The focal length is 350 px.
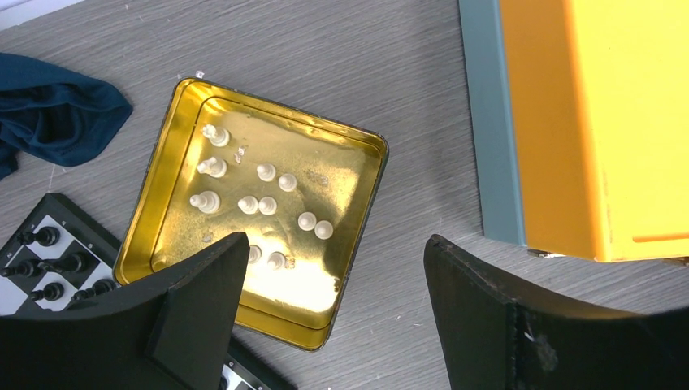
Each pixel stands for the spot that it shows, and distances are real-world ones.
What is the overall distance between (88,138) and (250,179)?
0.501 feet

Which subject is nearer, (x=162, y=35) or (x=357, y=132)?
(x=357, y=132)

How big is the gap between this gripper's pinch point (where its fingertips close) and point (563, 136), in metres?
0.13

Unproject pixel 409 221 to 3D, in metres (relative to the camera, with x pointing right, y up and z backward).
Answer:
(0.061, -0.019, -0.310)

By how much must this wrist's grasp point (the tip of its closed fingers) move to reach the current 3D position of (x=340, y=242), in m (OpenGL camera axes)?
(0.003, -0.020, -0.159)

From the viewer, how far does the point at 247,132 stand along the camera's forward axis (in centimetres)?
31.4

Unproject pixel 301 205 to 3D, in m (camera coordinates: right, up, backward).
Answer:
(-0.034, -0.006, -0.311)

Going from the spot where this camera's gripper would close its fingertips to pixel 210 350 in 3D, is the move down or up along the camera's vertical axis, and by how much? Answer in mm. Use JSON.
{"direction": "down", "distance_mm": 28}

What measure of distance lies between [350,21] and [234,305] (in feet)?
0.91

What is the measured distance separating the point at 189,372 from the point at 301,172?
0.23m

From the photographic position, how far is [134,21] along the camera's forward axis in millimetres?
325

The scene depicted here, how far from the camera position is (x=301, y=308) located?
1.014ft

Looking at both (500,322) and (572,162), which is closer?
(500,322)

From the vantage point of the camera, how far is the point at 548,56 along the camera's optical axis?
0.605 ft

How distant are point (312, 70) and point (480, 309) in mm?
276

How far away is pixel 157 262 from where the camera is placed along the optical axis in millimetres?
310

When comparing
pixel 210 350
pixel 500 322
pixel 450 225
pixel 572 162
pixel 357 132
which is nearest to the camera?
pixel 500 322

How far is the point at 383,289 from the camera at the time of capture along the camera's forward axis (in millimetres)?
309

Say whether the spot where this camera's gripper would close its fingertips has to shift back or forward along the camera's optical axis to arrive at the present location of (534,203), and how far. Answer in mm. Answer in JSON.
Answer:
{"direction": "forward", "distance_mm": 64}

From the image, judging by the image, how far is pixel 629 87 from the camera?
0.532 ft

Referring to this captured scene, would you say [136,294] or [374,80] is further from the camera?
[374,80]

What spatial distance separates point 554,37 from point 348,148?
172 mm

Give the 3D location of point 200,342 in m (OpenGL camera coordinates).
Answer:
(-0.040, -0.041, -0.100)

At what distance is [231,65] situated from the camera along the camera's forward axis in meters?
0.32

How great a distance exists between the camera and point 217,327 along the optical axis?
0.371ft

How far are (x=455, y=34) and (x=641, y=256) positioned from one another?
0.24 m

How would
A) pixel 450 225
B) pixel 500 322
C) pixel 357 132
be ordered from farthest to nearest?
pixel 450 225 > pixel 357 132 > pixel 500 322
